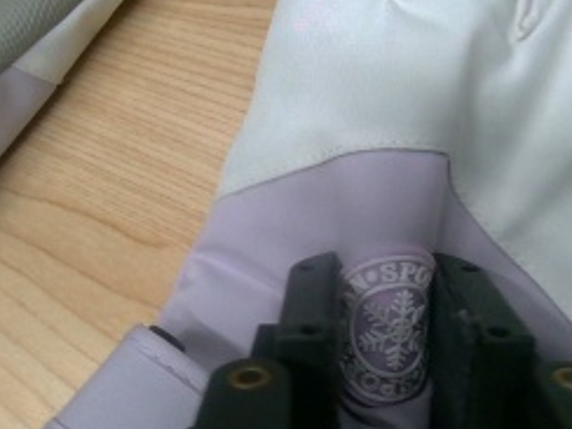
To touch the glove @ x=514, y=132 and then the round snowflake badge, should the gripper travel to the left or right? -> Left.
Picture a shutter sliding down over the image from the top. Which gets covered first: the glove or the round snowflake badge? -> The glove.
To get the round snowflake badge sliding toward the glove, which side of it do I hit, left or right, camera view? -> Left.
